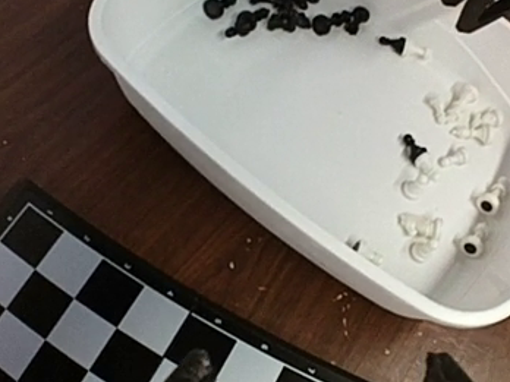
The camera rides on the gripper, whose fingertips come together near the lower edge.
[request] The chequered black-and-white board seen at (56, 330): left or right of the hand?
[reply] left
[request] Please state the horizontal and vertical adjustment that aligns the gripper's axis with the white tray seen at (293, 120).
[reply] left: 2.1cm, down: 7.2cm
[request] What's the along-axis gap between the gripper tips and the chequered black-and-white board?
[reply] 10.8cm
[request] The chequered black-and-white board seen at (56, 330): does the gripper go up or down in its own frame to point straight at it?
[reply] down
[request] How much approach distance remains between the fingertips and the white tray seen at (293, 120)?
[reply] 29.1cm
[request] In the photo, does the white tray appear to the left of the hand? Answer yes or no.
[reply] yes
